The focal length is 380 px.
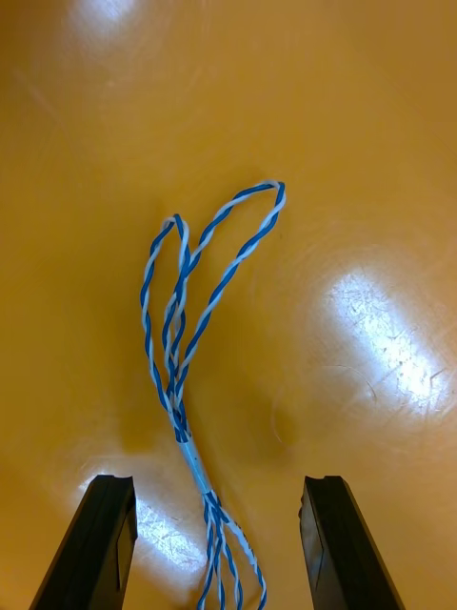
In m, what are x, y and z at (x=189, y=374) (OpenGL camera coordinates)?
(-0.009, -0.020, -0.110)

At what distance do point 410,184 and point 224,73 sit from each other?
0.182 feet

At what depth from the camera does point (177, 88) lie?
90mm

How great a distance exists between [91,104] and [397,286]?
93mm

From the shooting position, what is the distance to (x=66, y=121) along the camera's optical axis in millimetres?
91

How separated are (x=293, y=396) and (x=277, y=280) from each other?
36mm

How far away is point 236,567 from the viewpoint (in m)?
0.130

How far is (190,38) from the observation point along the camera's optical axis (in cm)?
8.7

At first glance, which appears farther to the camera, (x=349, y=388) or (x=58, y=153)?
(x=349, y=388)

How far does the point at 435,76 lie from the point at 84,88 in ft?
0.283

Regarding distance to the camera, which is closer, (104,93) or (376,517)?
(104,93)

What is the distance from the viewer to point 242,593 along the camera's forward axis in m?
0.133

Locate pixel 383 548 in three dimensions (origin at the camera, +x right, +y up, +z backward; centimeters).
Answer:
(5.7, -8.6, -13.1)

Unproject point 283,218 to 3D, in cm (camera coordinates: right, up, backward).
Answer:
(1.7, 2.3, -10.0)

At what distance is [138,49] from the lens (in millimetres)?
87

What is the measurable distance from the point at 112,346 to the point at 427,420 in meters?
0.100

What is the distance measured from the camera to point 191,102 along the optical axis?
0.299 feet

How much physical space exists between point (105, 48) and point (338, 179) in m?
0.065

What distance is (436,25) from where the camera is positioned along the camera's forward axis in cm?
8.9

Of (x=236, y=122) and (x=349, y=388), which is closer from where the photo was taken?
(x=236, y=122)

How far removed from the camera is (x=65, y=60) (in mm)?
87
